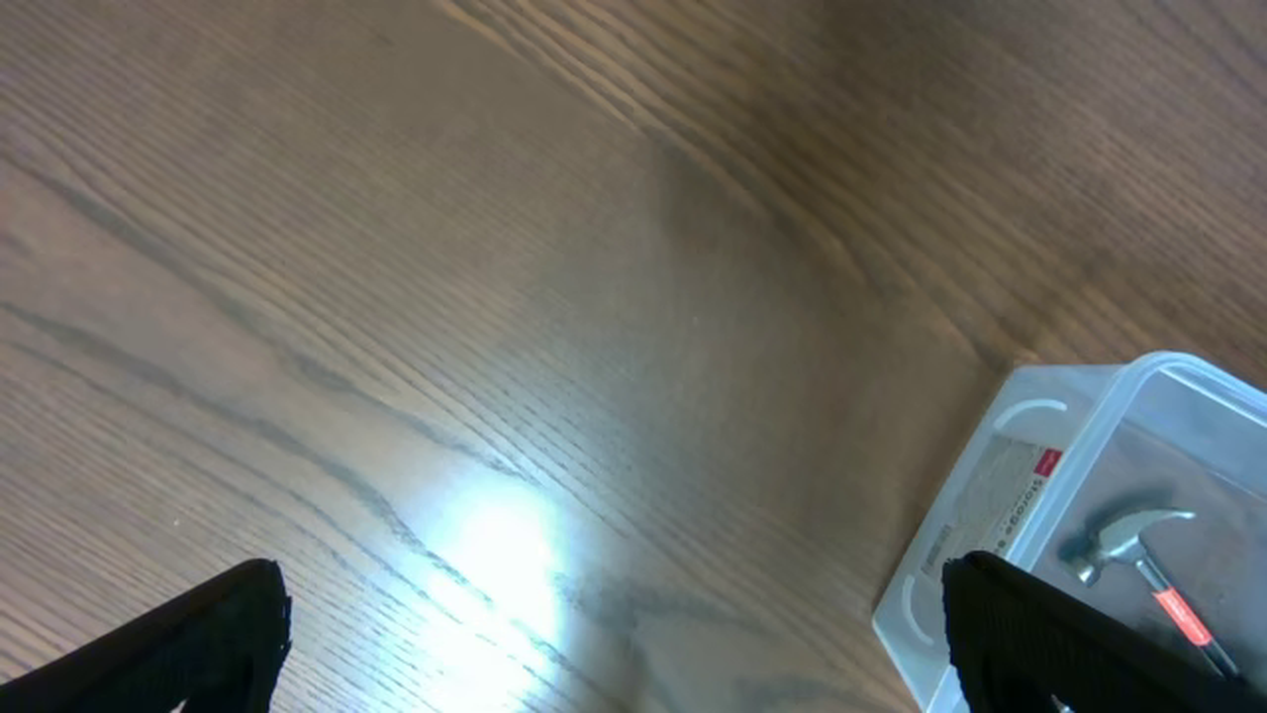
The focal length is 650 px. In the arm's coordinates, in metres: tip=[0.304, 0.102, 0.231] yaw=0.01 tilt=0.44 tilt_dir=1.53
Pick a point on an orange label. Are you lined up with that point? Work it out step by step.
Orange label: pixel (1172, 603)
Where the gripper would land: (624, 413)
Offset right in the image ≈ 0.290 m
Offset up in the image ≈ -0.096 m
Image right, in the arm's axes = (cos(yaw), sin(yaw)) = (cos(0.01), sin(0.01)) = (1.000, 0.010)
Image up, in the arm's axes = (-sin(yaw), cos(yaw)) = (-0.010, 1.000)
Move = offset right × image right + offset up × image up = 0.290 × (1.000, 0.010) + (-0.096) × (-0.010, 1.000) = (0.291, -0.093) m
Target = tip + move = (0.304, 0.102) + (0.291, -0.093) = (0.595, 0.009) m
Length of the move = √(0.291² + (-0.093)²) = 0.305 m
Lined up (within 0.02 m)? 0.305 ≥ 0.02, so no
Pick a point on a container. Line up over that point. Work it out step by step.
Container: pixel (1101, 442)
Where the gripper would land: (624, 413)
Offset right in the image ≈ 0.182 m
Offset up in the image ≈ 0.001 m
Image right, in the arm's axes = (cos(yaw), sin(yaw)) = (cos(0.01), sin(0.01)) = (1.000, 0.010)
Image up, in the arm's axes = (-sin(yaw), cos(yaw)) = (-0.010, 1.000)
Move = offset right × image right + offset up × image up = 0.182 × (1.000, 0.010) + 0.001 × (-0.010, 1.000) = (0.182, 0.003) m
Target = tip + move = (0.304, 0.102) + (0.182, 0.003) = (0.486, 0.105) m
Length of the move = √(0.182² + 0.003²) = 0.182 m
Lined up to begin with (within 0.02 m)? 0.182 ≥ 0.02, so no
